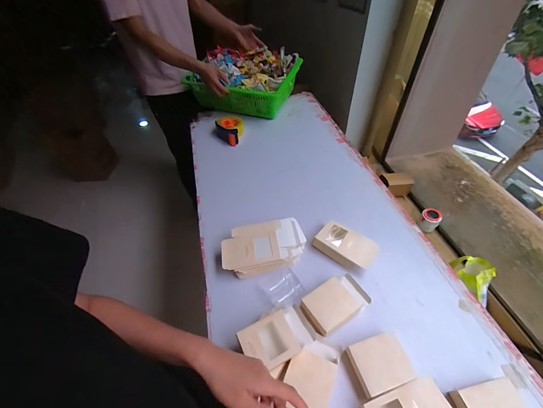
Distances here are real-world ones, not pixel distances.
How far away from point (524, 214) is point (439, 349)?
4.643 ft

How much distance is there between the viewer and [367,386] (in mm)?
486

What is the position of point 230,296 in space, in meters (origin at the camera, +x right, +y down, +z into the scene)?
(-0.108, 0.240, 0.652)

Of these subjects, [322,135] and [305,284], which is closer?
[305,284]

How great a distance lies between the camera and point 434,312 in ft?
1.98

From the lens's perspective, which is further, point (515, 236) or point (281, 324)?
point (515, 236)

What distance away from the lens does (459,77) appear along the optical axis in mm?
1420

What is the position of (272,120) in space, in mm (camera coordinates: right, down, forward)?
(5, -404, 1209)

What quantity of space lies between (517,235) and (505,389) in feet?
4.43

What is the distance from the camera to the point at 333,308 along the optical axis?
22.73 inches

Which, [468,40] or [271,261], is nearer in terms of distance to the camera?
[271,261]

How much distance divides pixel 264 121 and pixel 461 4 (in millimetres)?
1022

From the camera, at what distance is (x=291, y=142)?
112.5 centimetres

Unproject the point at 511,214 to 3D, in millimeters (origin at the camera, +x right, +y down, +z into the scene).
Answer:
(1412, 64, 1475)

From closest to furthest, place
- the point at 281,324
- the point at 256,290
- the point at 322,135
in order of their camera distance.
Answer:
the point at 281,324 → the point at 256,290 → the point at 322,135

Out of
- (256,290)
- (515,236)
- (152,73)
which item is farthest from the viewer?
(515,236)

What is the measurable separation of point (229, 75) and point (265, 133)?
13.81 inches

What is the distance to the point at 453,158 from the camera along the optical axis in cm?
183.0

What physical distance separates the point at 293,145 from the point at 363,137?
1.14 m

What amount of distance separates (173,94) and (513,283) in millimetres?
2030

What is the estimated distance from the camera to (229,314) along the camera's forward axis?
2.075ft

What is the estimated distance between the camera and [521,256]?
1.35 meters

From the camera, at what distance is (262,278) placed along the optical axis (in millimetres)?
667
